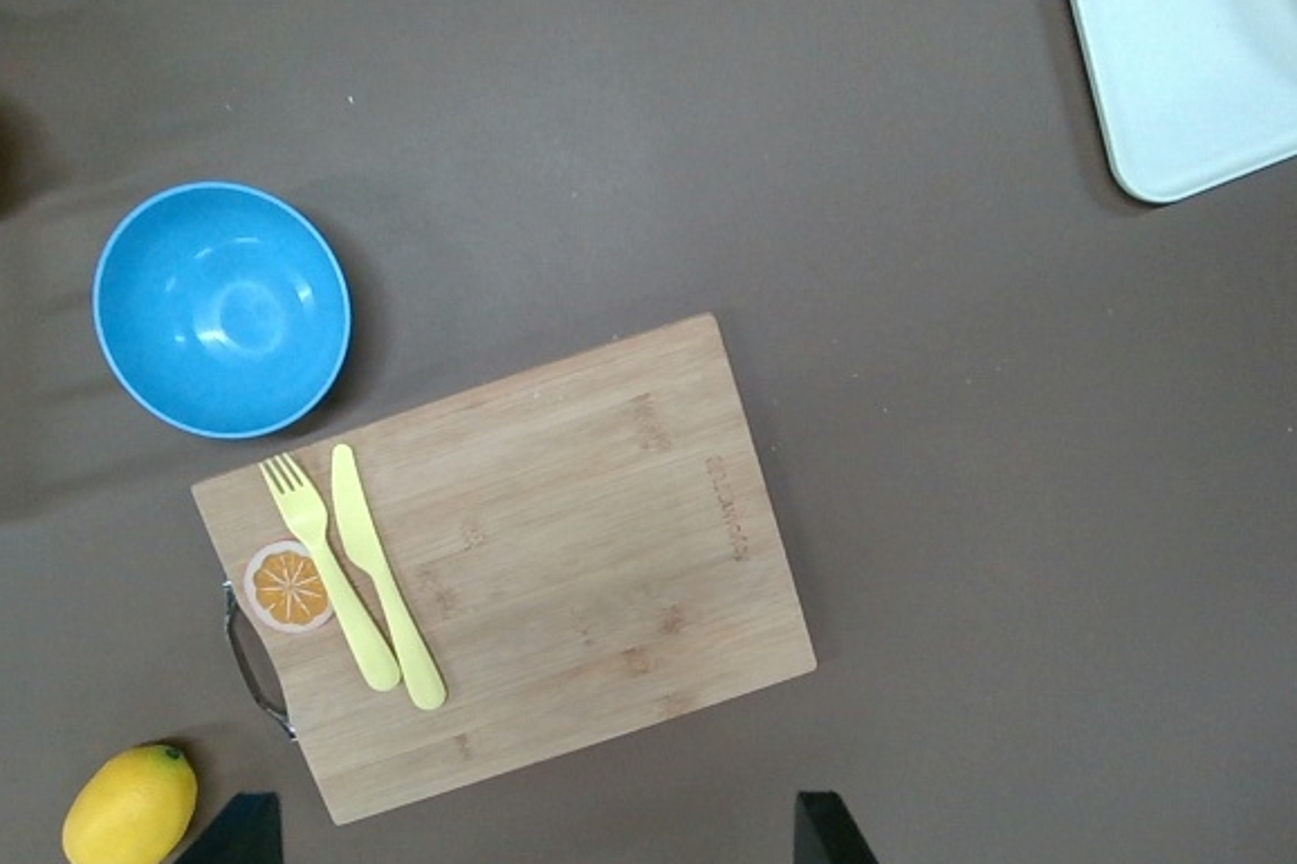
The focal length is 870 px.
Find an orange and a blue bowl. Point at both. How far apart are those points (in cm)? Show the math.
Orange: at (286, 595), depth ≈ 52.7 cm
Blue bowl: at (221, 295), depth ≈ 49.6 cm
Gap across the image ≈ 17.8 cm
Depth gap = 52.7 − 49.6 = 3.1 cm
Distance = √(gap across the image² + depth gap²) = √(17.8² + 3.1²) = 18.1 cm
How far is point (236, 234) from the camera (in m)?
0.484
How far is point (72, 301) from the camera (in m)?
0.508
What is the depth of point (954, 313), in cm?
53.7
